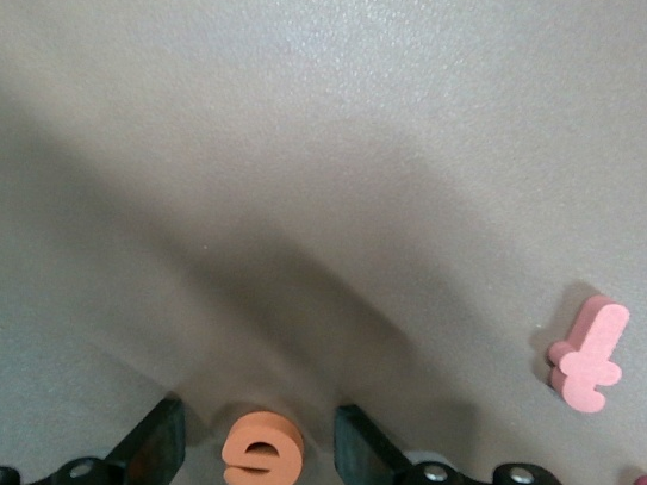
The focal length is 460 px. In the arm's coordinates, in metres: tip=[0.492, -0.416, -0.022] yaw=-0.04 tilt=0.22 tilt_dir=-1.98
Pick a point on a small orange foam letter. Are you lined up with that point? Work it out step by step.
Small orange foam letter: pixel (263, 451)
Where the gripper would land: (260, 419)
Error right in the image ≈ 0.004 m
Error up in the image ≈ 0.003 m
Image right, in the arm's axes = (cos(yaw), sin(yaw)) = (cos(-0.04), sin(-0.04)) = (0.999, -0.040)
Image up, in the arm's axes = (-sin(yaw), cos(yaw)) = (0.040, 0.999)
Move = error right · image right + error up · image up = 0.004 · (0.999, -0.040) + 0.003 · (0.040, 0.999) = (0.004, 0.003) m
New position = tip + move = (0.492, -0.416) + (0.004, 0.003) = (0.496, -0.413) m
Length of the move = √(0.004² + 0.003²) = 0.005 m
Lined up (within 0.02 m)? 0.005 < 0.02, so yes
